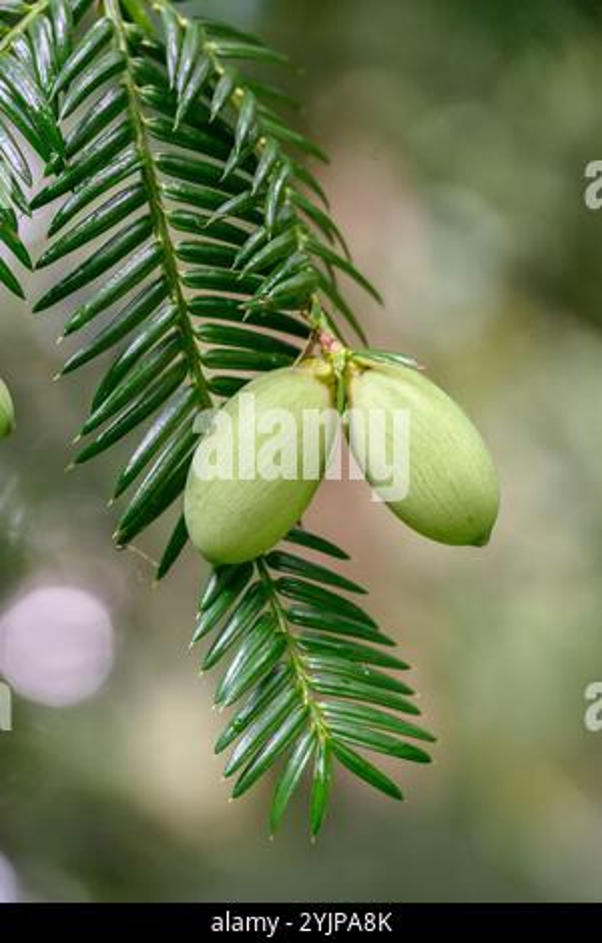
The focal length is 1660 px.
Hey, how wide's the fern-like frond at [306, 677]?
About 2.7 cm.
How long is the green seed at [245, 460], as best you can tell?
About 2.9 cm.
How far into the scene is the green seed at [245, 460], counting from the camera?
About 21.1 cm.
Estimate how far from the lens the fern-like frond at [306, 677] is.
About 24.0 cm.
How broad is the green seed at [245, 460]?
About 1.6 cm.
